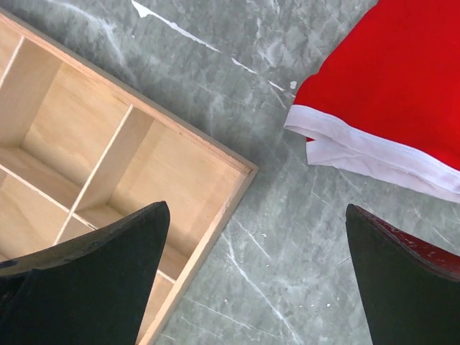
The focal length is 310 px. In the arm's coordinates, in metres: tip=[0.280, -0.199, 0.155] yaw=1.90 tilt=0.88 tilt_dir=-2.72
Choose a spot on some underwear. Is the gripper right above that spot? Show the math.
Underwear: pixel (433, 95)
Going straight down, the gripper lands at: (279, 191)
Error right in the image ~ 0.133 m
Error up in the image ~ 0.086 m
Image right, in the arm's axes = (cos(yaw), sin(yaw)) = (cos(1.90), sin(1.90)) = (-0.323, 0.946)
Image up, in the arm's axes = (-sin(yaw), cos(yaw)) = (-0.946, -0.323)
Move = error right * image right + error up * image up = 0.133 * (-0.323, 0.946) + 0.086 * (-0.946, -0.323) = (-0.124, 0.098) m
Goal = tip + move = (0.280, -0.199) + (-0.124, 0.098) = (0.156, -0.101) m
Length of the move = sqrt((-0.124)**2 + 0.098**2) = 0.158 m
Lined up (within 0.02 m)? 0.158 >= 0.02, so no
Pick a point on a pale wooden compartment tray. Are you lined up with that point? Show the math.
Pale wooden compartment tray: pixel (80, 152)
Going straight down, the gripper lands at: (279, 191)
Error right in the image ~ -0.200 m
Error up in the image ~ 0.034 m
Image right, in the arm's axes = (cos(yaw), sin(yaw)) = (cos(1.90), sin(1.90)) = (-0.323, 0.946)
Image up, in the arm's axes = (-sin(yaw), cos(yaw)) = (-0.946, -0.323)
Move = error right * image right + error up * image up = -0.200 * (-0.323, 0.946) + 0.034 * (-0.946, -0.323) = (0.032, -0.200) m
Goal = tip + move = (0.280, -0.199) + (0.032, -0.200) = (0.312, -0.399) m
Length of the move = sqrt(0.032**2 + (-0.200)**2) = 0.203 m
Lined up (within 0.02 m)? 0.203 >= 0.02, so no
